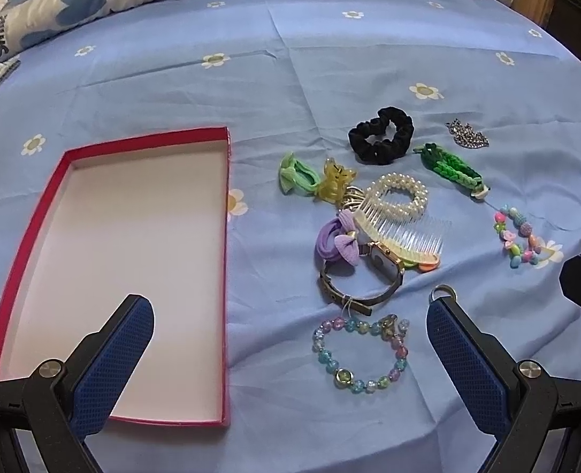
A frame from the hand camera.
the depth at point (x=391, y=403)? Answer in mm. 199 mm
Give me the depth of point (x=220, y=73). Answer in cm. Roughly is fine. 45 cm
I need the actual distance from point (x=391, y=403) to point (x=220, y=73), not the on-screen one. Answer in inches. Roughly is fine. 18 in
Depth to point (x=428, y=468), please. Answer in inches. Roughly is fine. 7 in
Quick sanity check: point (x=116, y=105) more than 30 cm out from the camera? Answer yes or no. yes
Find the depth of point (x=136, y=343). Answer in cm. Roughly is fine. 10 cm
